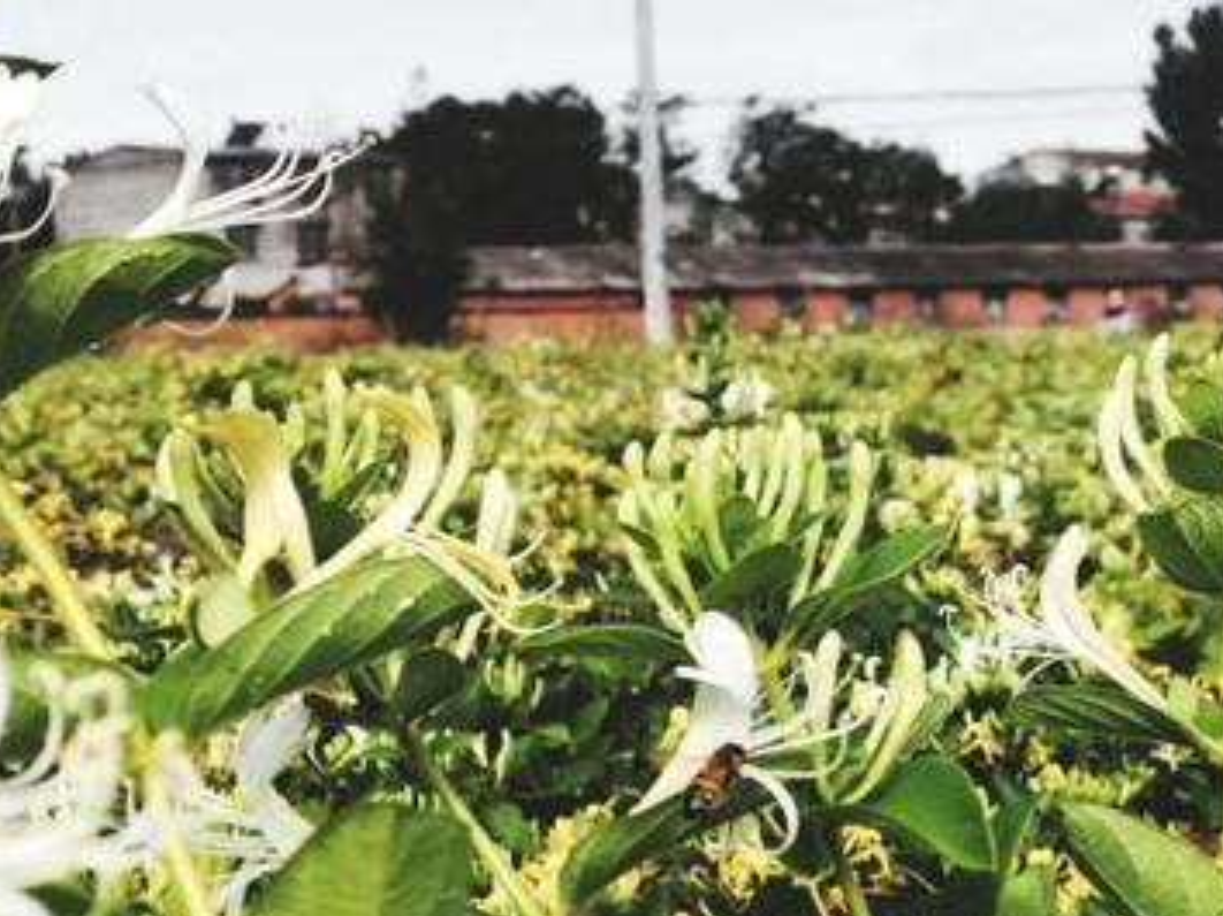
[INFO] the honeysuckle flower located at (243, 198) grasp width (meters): 0.026
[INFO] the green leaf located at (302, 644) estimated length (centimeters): 5.6
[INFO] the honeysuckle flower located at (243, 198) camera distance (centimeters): 62.4
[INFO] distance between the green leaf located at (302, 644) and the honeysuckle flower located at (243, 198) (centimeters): 7.6
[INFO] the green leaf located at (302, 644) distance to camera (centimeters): 61.3
